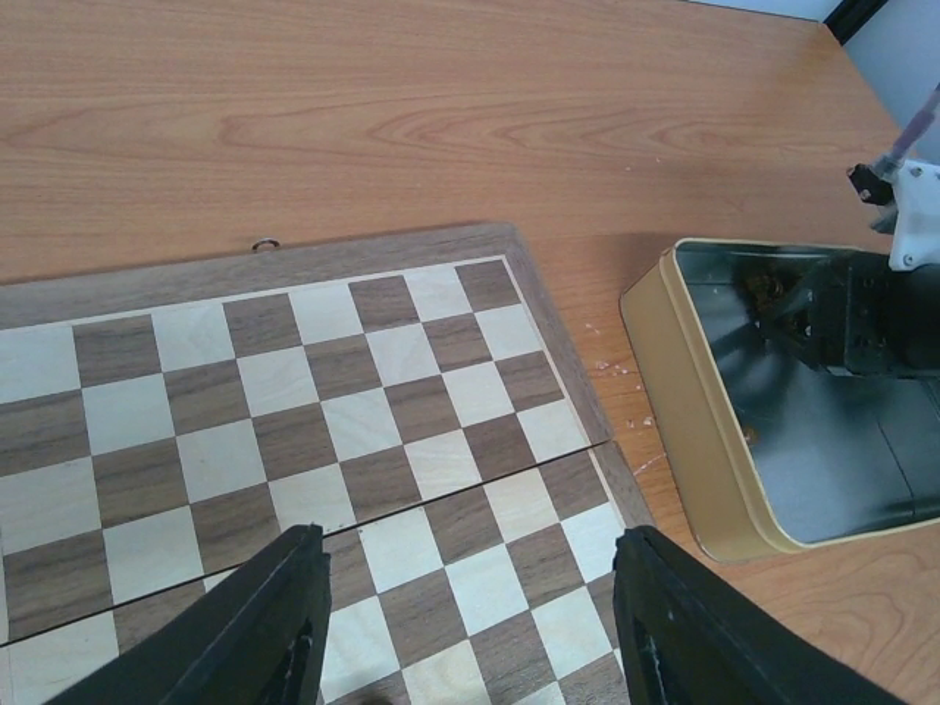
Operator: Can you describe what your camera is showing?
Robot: A brown and white chessboard lies on a wood-grain table beside an open tan box with a dark interior, with a dark gripper reaching into the box and your own black gripper fingers at the bottom of the view.
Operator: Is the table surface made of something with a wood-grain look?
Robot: Yes, it has a wood grain.
Operator: In which direction and by how much should the end effector translate sideways to align with the board at pixel (x=295, y=382)? No need to be exact. Spell it out.
Robot: eight centimetres left
Operator: Teleop check — nudging the hand 30 centimetres forward, would it still be short of the board at pixel (x=295, y=382)?
Robot: nope
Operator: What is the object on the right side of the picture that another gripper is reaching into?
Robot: An open tan box with a dark inside
